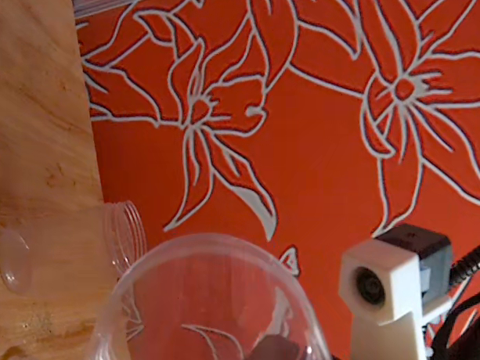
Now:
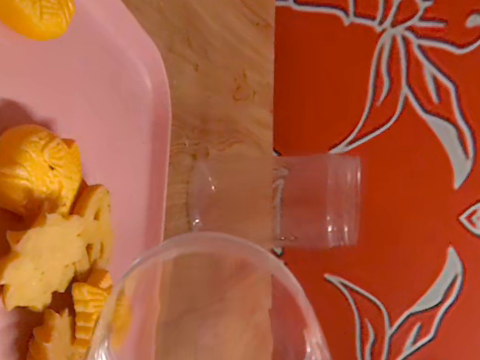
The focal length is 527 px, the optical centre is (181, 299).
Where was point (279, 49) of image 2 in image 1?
[103, 152]
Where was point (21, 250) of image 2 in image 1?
out of view
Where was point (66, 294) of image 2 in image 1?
out of view
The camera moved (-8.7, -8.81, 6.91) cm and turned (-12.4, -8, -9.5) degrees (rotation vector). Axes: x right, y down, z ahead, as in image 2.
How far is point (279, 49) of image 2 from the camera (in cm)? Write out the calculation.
Match in image 1: (103, 152)
Lens distortion: small, but non-square pixels can throw off triangulation
Depth by eye ≈ 73.7 cm
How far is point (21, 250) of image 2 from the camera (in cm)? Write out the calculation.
Match in image 1: out of view, so can't triangulate
Depth by eye ≈ 19.1 cm
